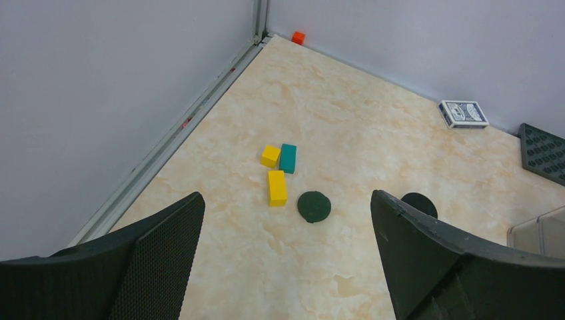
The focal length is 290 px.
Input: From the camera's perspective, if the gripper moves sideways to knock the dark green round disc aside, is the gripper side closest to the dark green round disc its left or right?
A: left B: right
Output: B
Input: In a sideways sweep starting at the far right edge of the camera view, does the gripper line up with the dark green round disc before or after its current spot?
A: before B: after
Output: A
